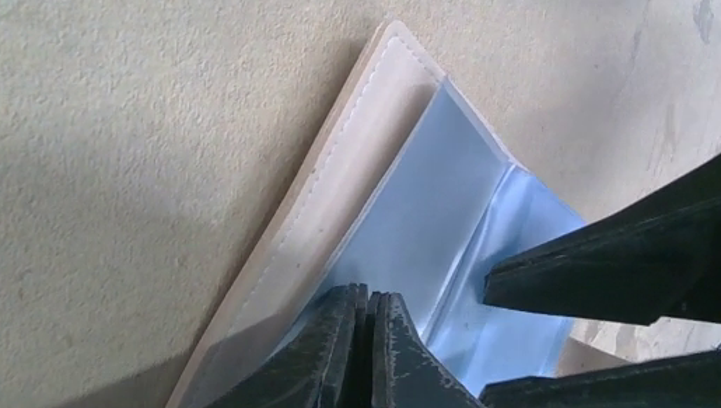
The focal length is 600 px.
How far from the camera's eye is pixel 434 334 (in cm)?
18.2

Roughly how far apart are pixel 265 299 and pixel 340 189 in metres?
0.031

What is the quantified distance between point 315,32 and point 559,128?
0.117 meters

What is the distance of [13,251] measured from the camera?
102mm

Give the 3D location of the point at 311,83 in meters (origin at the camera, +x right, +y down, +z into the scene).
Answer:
(-0.011, -0.027, 0.136)

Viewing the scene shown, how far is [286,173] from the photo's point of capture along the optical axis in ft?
0.446

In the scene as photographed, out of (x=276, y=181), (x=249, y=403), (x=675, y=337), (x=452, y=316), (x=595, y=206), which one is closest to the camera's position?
(x=249, y=403)

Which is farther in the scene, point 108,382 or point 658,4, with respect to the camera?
point 658,4

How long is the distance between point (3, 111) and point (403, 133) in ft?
0.293

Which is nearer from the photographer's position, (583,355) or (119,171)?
(119,171)

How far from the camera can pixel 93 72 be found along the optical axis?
0.342 ft

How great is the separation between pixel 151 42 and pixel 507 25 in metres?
0.112

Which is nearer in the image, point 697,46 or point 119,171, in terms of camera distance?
point 119,171

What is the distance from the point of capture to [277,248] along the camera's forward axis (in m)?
0.136

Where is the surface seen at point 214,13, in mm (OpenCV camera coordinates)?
(-28, -37, 117)

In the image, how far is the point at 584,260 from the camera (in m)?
0.160

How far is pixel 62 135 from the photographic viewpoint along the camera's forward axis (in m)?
0.103

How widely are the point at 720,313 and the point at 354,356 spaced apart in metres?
0.120

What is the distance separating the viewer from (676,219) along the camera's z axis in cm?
14.6

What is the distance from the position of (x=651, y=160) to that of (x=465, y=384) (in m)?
0.160

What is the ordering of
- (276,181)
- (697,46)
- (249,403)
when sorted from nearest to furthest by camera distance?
(249,403)
(276,181)
(697,46)

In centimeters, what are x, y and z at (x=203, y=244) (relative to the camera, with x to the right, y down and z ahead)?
(-3.2, 0.8, 12.5)

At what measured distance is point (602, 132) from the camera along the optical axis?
0.791ft
